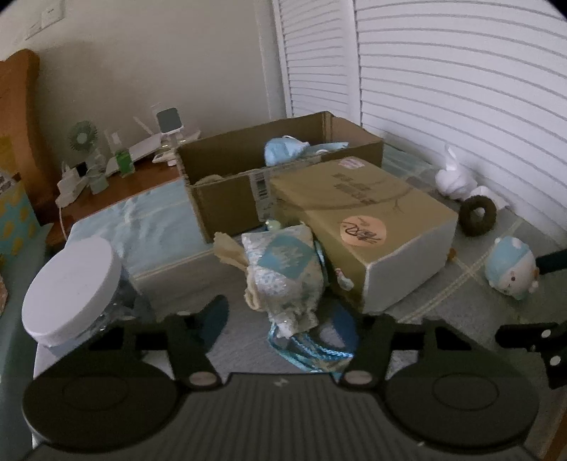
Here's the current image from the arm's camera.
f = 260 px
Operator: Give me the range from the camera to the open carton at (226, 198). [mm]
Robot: ~239 millimeters
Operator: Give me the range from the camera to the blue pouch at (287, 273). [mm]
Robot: ~163 millimeters
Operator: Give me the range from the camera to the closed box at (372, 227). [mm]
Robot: ~158 millimeters
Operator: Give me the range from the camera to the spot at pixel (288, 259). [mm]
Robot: ~167 millimeters
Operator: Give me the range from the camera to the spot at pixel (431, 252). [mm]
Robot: ~165 millimeters
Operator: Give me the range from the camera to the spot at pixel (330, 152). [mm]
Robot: ~256 millimeters
